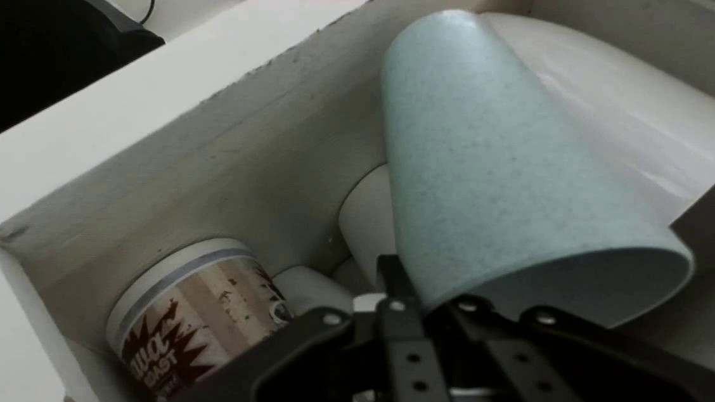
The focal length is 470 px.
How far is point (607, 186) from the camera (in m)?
0.12
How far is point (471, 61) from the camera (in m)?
0.17
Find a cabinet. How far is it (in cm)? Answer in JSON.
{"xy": [218, 151], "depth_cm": 20.9}
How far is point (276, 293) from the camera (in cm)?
25.9
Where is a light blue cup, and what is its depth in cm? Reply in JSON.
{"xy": [503, 165], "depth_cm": 13.2}
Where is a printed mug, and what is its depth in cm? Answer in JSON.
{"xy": [199, 317], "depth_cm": 22.3}
